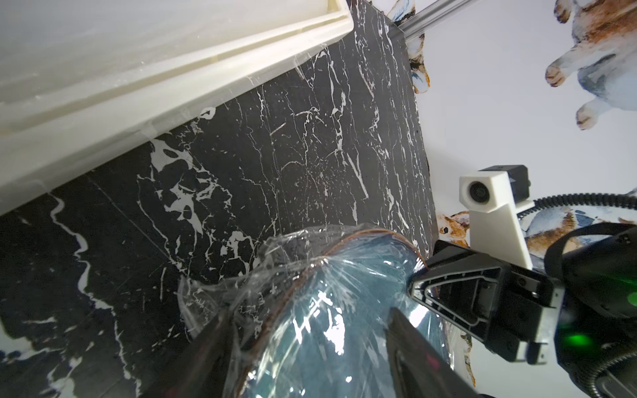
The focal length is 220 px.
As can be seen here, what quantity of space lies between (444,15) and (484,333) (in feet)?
2.133

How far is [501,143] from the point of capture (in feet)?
1.721

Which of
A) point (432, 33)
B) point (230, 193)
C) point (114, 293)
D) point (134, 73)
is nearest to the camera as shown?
point (134, 73)

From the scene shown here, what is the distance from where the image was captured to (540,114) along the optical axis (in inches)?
18.67

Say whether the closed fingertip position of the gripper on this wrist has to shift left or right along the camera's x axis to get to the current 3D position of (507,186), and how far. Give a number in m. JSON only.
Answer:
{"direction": "right", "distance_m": 0.160}

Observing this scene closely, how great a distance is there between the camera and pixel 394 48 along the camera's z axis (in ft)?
1.642

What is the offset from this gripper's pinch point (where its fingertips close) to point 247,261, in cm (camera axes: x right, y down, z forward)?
(-5.8, 0.6, 10.4)

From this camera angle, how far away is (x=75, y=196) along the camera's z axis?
5.02 inches

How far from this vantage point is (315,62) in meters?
0.292

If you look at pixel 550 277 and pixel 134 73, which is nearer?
pixel 134 73

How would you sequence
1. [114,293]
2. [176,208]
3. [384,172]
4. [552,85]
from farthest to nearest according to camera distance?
[552,85] > [384,172] > [176,208] > [114,293]

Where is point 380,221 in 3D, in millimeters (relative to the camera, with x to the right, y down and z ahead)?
(118, 42, 380)

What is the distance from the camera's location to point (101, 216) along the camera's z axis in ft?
0.442

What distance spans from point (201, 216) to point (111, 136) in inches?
3.92

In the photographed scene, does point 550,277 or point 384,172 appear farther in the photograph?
point 384,172

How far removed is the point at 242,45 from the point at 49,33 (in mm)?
75

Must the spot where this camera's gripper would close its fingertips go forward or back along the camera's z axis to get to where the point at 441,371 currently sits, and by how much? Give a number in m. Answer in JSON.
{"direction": "back", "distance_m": 0.033}

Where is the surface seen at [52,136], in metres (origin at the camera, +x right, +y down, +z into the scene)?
(-0.084, -0.018, 0.072)

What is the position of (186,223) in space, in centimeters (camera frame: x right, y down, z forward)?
(-9.4, 2.0, 16.8)

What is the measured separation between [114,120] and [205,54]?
5.1 cm

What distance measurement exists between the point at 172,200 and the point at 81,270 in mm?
59

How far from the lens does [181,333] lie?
0.159 m

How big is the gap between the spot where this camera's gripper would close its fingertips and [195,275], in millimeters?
115

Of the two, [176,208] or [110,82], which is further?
[176,208]

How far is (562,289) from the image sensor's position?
0.540 feet

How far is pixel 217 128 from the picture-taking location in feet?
0.626

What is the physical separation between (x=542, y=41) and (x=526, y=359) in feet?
1.912
